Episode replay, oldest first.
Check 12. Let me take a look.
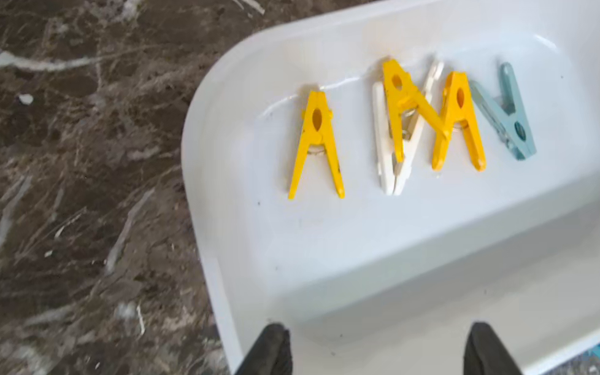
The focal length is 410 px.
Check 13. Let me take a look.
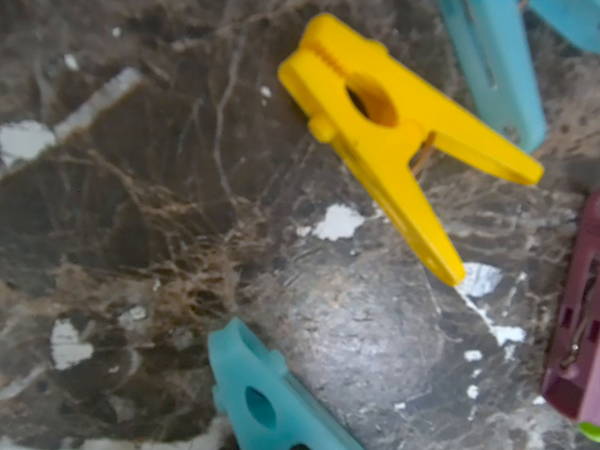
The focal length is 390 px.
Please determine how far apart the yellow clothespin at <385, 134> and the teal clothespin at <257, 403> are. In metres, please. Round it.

About 0.06 m.

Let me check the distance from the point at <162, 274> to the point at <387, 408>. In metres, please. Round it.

About 0.07 m.

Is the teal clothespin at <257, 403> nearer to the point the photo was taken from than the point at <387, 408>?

Yep.

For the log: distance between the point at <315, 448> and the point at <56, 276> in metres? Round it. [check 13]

About 0.06 m.

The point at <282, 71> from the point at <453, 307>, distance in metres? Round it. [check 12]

About 0.15 m.

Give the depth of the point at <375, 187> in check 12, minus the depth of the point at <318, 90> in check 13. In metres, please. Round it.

0.16 m.

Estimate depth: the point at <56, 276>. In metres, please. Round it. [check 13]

About 0.07 m.

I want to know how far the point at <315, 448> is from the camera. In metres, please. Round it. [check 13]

About 0.08 m.

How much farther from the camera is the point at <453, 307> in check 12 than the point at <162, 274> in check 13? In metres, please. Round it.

0.15 m.

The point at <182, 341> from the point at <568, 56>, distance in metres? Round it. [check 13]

About 0.10 m.

